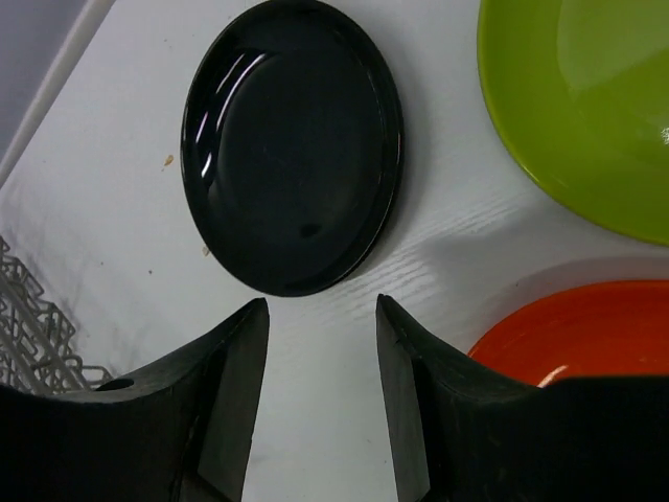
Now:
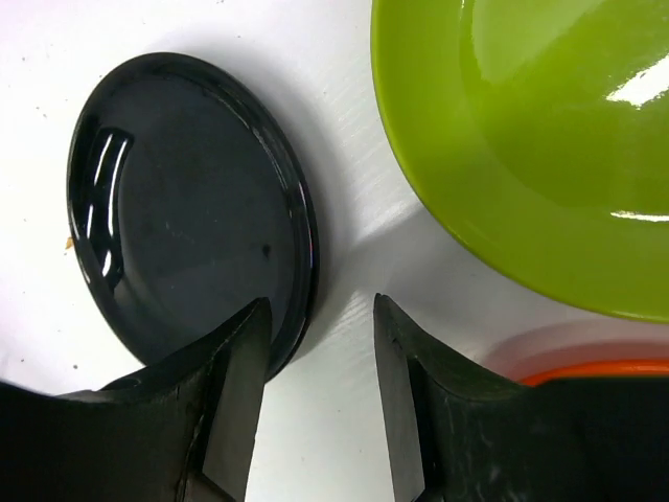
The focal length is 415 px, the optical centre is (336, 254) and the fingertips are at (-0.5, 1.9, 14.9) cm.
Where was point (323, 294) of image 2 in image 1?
[392, 226]
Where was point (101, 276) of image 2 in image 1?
[199, 175]
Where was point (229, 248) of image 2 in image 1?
[315, 176]
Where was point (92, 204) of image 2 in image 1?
[208, 111]
